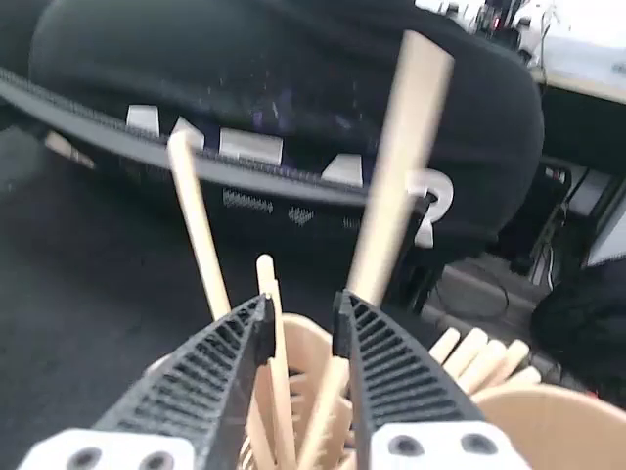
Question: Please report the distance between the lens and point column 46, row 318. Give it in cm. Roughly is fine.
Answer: Maybe 34 cm.

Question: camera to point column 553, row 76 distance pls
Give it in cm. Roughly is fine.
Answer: 124 cm from the camera.

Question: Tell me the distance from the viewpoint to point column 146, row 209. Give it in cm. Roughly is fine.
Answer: Looks like 45 cm.

